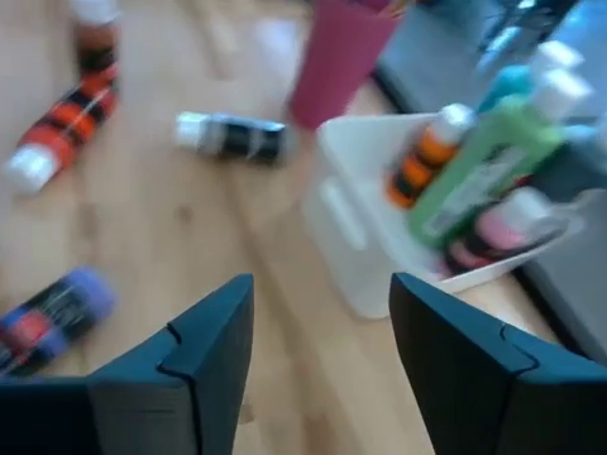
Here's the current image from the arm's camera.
the lilac bottle seen at (18, 345) offset from the gripper tips along pointing direction - 6.9 centimeters
fingertips to the white tray seen at (368, 247) - 15.8 centimeters
wrist-cam gripper alignment to the lilac bottle seen at (18, 345) - Left: 14.4 centimeters, then down: 7.0 centimeters
